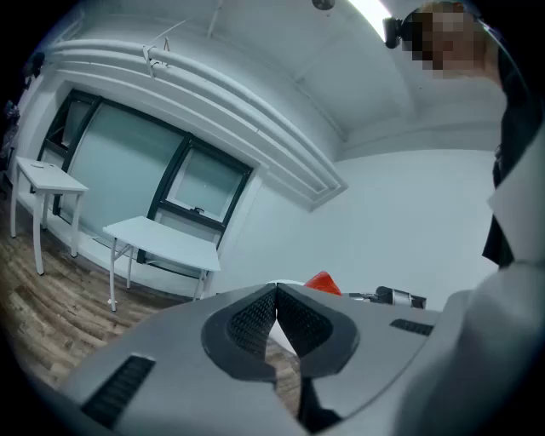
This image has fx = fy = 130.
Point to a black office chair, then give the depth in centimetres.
This image doesn't seem to have a black office chair in it.
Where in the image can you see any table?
(162, 240)
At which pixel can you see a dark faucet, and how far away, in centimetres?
I can't tell, because I don't see any dark faucet.
